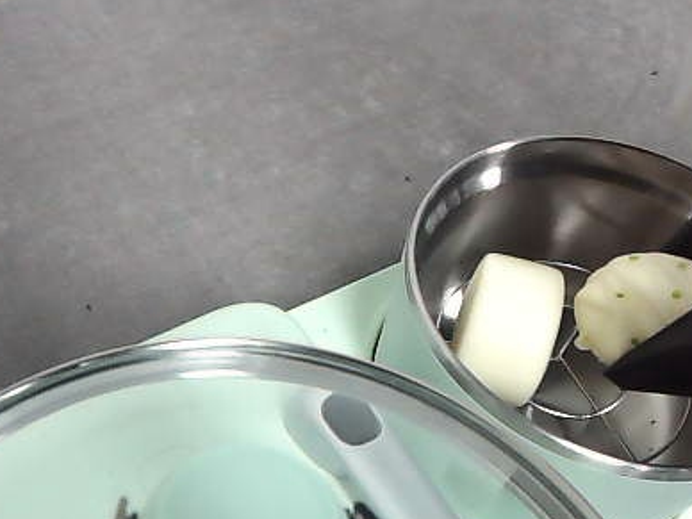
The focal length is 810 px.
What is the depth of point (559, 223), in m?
0.364
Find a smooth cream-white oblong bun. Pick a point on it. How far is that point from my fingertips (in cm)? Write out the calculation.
Where the fingertips would meet: pixel (244, 507), depth ≈ 13.3 cm
Smooth cream-white oblong bun: pixel (514, 296), depth ≈ 32.9 cm
Forward = object depth - fingertip depth = 32.9 - 13.3 = 19.6 cm
Right of the fingertips ≈ 10.9 cm
Down from the fingertips ≈ -4.6 cm
Straight-line distance = sqrt(forward^2 + right^2 + down^2) = sqrt(19.6^2 + 10.9^2 + (-4.6)^2) = 22.9 cm
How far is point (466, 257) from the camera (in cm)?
35.9
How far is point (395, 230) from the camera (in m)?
0.506
